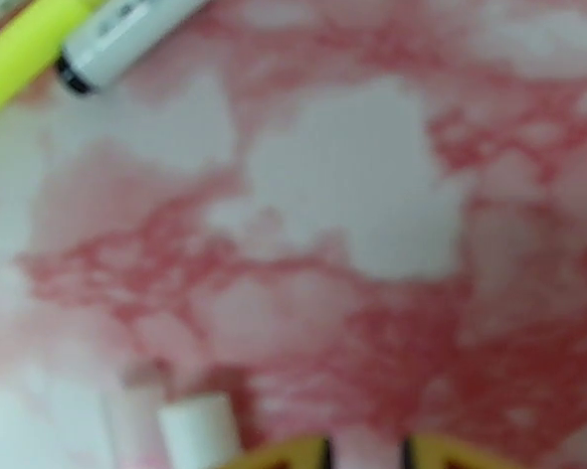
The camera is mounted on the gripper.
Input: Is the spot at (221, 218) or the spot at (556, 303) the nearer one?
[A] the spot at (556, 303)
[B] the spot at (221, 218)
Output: A
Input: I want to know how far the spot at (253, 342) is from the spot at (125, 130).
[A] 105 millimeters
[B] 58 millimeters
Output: B
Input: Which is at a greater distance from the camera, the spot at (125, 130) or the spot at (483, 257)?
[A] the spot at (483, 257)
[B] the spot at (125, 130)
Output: B
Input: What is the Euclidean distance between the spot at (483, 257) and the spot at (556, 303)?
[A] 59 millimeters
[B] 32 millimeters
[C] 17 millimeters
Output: C
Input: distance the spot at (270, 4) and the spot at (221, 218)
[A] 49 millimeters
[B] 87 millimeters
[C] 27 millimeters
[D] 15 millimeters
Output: A
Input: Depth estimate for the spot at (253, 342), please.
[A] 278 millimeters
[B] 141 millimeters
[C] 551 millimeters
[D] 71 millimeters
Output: B
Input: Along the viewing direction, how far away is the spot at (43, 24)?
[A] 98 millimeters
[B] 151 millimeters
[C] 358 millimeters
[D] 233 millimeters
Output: B
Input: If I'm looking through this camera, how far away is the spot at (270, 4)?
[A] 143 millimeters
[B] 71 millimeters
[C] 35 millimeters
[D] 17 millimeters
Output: A
